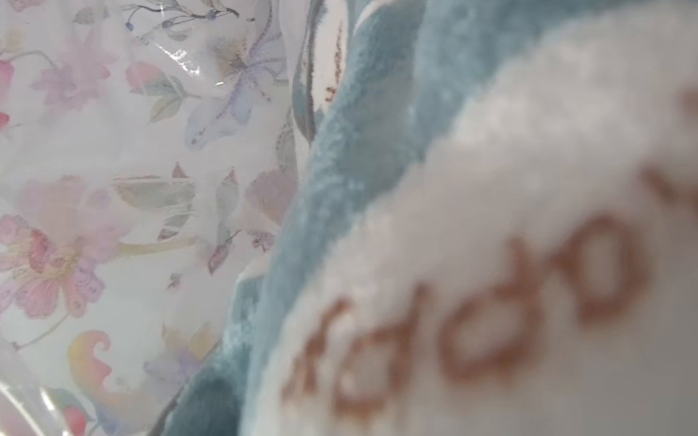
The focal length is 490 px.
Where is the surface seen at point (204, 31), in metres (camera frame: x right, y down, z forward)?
(-0.190, -0.230, 0.606)

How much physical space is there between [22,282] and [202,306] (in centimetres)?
20.2

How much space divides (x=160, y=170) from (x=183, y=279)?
12.8cm

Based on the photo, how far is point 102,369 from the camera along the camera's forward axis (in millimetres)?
581

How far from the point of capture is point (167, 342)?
59.9 centimetres

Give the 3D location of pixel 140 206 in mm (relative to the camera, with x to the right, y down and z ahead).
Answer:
(-255, -17, 591)

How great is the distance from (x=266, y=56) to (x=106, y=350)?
38.5 cm

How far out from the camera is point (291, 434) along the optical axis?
0.06 meters

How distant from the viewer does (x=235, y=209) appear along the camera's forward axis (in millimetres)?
619

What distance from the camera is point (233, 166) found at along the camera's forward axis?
617 millimetres

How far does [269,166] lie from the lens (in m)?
0.63

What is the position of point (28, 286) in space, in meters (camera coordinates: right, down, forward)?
(-0.365, 0.069, 0.560)

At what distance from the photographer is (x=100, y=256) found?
0.58 m

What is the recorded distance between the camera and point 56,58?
563mm

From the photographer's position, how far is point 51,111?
564 mm
